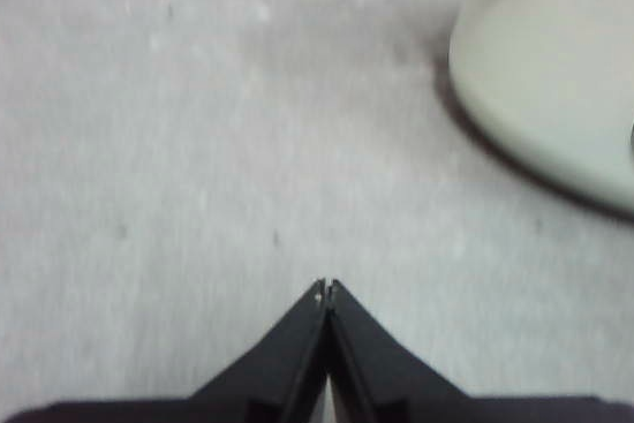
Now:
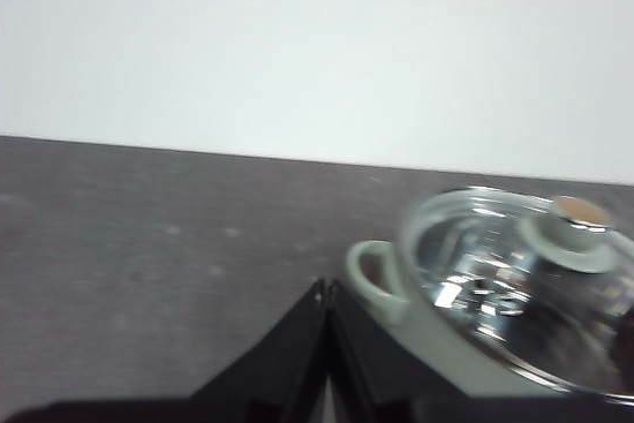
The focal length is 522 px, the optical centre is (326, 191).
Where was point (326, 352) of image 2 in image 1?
on the gripper
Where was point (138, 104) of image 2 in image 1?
out of view
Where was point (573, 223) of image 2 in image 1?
out of view
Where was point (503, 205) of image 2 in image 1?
out of view
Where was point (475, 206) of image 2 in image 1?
out of view
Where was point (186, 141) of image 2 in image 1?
out of view
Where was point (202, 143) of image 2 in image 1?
out of view
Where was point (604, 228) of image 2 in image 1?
out of view
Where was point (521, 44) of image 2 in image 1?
out of view
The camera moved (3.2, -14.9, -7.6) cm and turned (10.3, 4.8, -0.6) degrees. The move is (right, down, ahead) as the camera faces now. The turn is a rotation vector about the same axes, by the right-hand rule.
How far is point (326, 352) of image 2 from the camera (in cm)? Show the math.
In image 1: it moves with the camera, so can't triangulate
Depth by eye ≈ 11.4 cm
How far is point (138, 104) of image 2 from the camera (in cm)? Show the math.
In image 1: out of view, so can't triangulate
Depth by eye ≈ 69.5 cm
